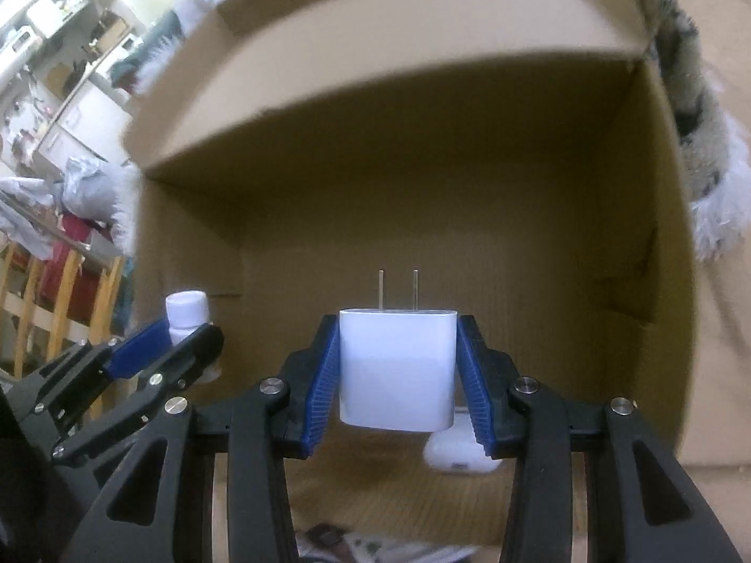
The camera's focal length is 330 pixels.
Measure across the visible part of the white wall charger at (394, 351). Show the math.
Actual size ~ 3.8 cm
Endpoints: (340, 351), (455, 351)
Apparent size = 455 - 340 = 115 px
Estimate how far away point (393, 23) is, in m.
0.133
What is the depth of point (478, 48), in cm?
10.2
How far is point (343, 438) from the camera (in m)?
0.185
